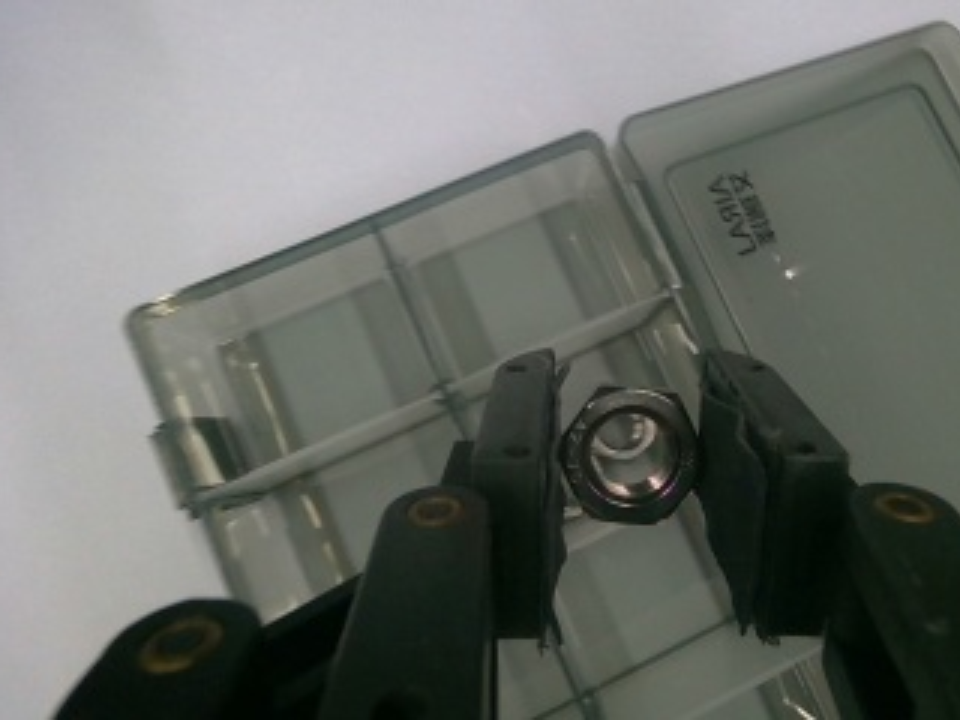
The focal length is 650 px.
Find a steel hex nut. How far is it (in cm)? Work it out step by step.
Location: (628, 442)
Endpoints: (628, 391), (628, 523)
Size in pixels = 523 - 391 = 132 px
Physical size ≈ 1.7 cm
Depth = focal length * physical size / size in pixels = 650 * 1.7 / 132 = 8.4 cm
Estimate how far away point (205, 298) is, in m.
0.165
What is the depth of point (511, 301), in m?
0.209
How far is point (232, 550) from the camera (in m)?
0.194
